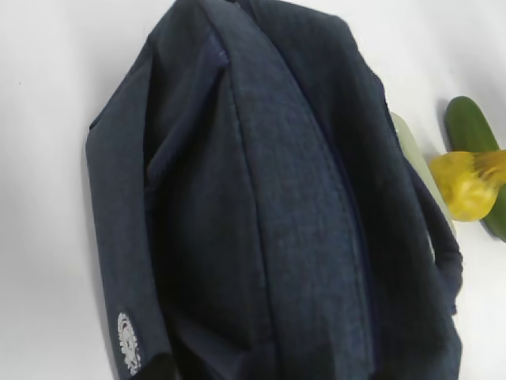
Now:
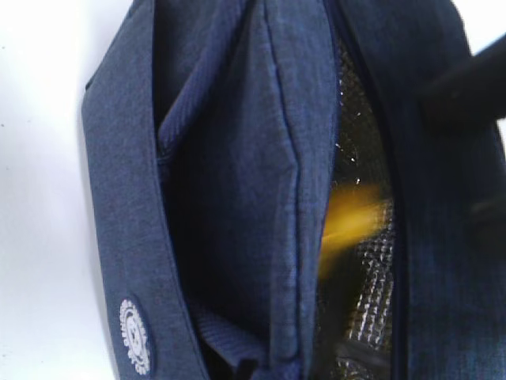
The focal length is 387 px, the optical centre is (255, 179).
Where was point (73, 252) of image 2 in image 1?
[74, 247]
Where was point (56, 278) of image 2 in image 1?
[58, 269]
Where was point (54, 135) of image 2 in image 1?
[64, 142]
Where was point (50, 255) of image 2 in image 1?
[54, 248]
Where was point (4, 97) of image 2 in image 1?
[22, 108]
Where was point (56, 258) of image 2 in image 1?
[59, 251]
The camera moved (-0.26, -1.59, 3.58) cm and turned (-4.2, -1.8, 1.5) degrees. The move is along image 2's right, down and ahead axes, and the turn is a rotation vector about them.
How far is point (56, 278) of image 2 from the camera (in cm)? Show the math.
Match in image 1: (58, 269)
Lens distortion: small
Corrected for the turn = (58, 269) rotated by (4.2, 1.8, -1.5) degrees = (78, 243)
Shift in y = 243 - 278 = -35 px
Pixels from centre = 243 - 179 = 64 px
Depth = (focal length * move down - pixels from centre * move ahead) / shift = (387 * (-1.59) - 64 * 3.58) / (-35) = (-615.33 - 229.12) / (-35) = -844.45 / (-35) = 24.1 cm
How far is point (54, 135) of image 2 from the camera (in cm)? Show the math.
Match in image 1: (64, 142)
Lens distortion: small
Corrected for the turn = (64, 142) rotated by (4.2, 1.8, -1.5) degrees = (76, 119)
Shift in x = 76 - 54 = 22 px
Pixels from centre = 76 - 255 = -179 px
Depth = (focal length * move right - pixels from centre * move ahead) / shift = (387 * (-0.26) - (-179) * 3.58) / 22 = (-100.62 - (-640.82)) / 22 = 540.2 / 22 = 24.6 cm
